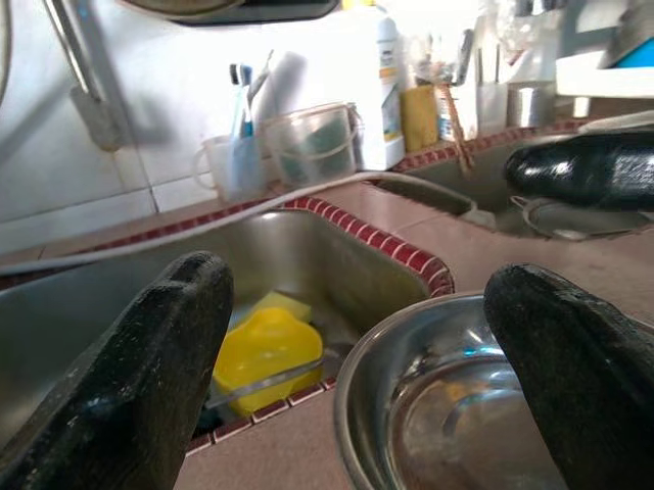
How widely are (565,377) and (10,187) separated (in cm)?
56.8

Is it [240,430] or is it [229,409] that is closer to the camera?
[240,430]

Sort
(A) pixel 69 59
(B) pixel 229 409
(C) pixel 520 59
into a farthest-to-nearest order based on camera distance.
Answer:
(C) pixel 520 59 → (A) pixel 69 59 → (B) pixel 229 409

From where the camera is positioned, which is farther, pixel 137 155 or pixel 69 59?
pixel 137 155

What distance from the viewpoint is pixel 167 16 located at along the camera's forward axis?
460mm

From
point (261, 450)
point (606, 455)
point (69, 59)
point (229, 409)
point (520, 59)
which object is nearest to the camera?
point (606, 455)

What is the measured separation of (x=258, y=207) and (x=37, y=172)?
25.5 cm

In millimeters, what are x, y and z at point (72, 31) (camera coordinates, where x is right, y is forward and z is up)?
(-271, 422, 223)

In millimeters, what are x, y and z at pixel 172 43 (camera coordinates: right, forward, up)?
(-194, 490, 244)

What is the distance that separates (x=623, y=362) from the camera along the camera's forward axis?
61mm

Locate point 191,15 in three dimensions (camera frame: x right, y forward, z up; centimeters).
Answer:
(-16.2, 46.4, 26.3)

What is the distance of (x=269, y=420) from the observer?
0.20 m

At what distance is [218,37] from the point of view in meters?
0.51

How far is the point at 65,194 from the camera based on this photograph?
486 mm

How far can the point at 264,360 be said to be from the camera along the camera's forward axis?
41.8 cm

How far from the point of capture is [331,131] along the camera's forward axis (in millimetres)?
491

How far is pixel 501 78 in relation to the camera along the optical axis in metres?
0.66

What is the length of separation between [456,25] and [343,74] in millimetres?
178

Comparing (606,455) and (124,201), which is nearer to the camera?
(606,455)

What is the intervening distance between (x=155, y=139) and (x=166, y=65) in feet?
0.29

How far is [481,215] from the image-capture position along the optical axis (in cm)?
65.6

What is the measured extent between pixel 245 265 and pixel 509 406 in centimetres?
37.9

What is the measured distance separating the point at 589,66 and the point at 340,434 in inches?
28.67
